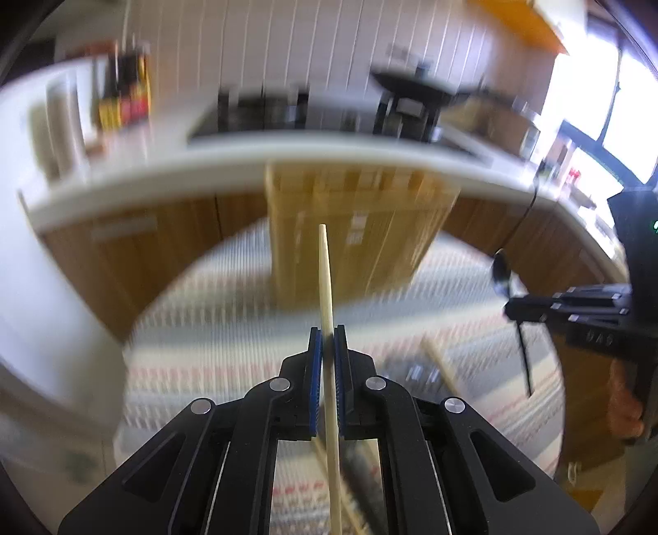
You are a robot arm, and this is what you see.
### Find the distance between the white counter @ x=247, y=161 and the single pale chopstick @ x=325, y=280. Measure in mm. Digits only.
257

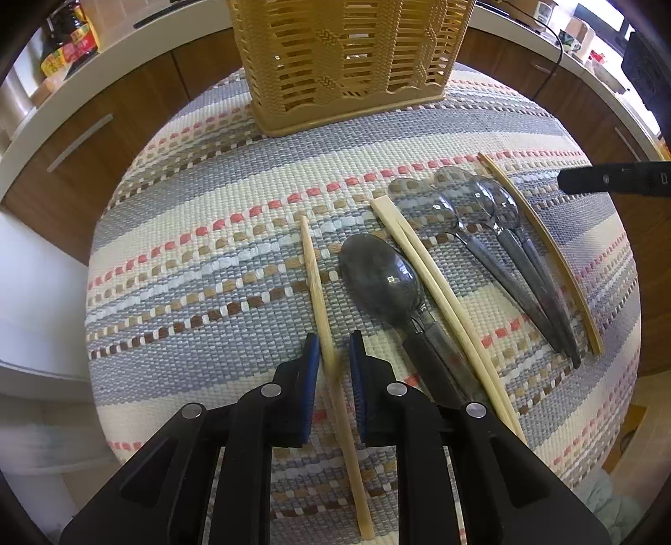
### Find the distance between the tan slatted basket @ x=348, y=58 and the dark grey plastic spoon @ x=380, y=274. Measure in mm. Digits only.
148

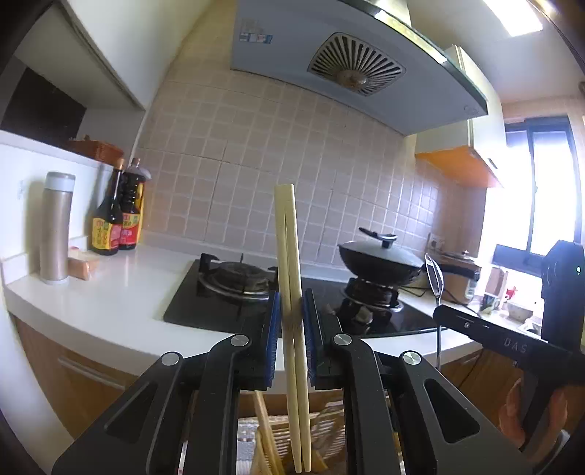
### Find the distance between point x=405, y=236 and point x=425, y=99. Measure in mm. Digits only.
669

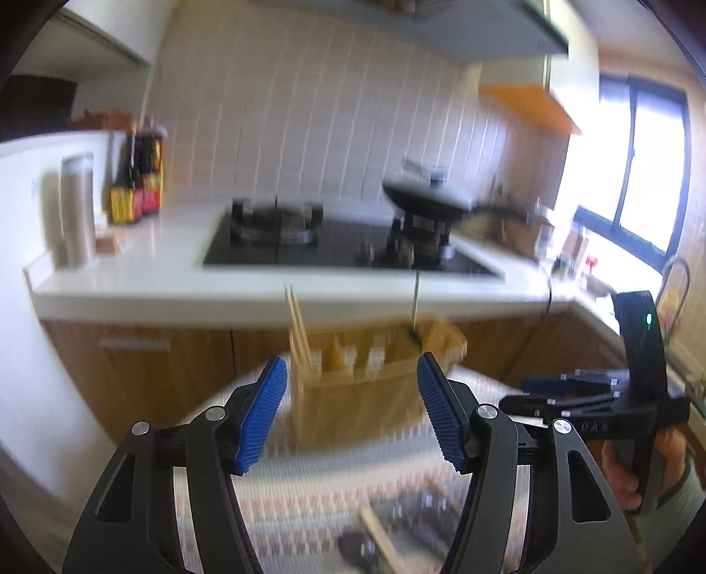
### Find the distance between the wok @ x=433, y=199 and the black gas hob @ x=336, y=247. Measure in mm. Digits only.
271

